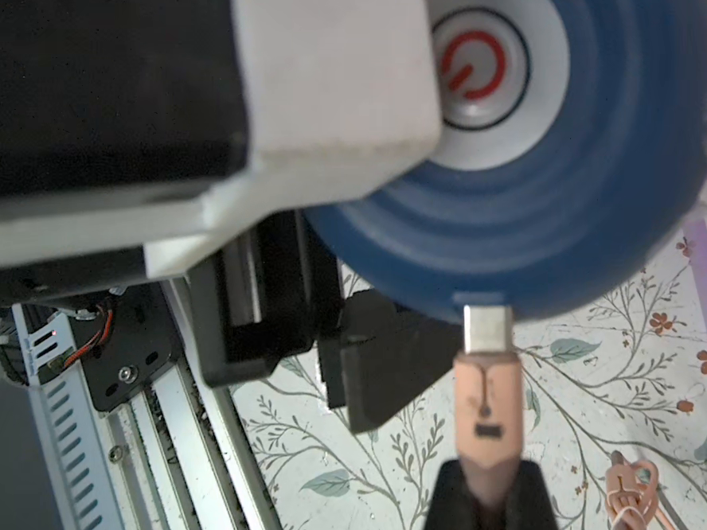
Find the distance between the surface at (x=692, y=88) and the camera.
2.5 in

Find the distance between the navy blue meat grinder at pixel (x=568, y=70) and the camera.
2.7 in

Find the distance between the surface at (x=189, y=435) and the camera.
17.0 in

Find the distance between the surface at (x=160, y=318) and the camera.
17.9 in

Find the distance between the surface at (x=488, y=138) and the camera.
3.0 in

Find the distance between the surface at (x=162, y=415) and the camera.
17.8 in

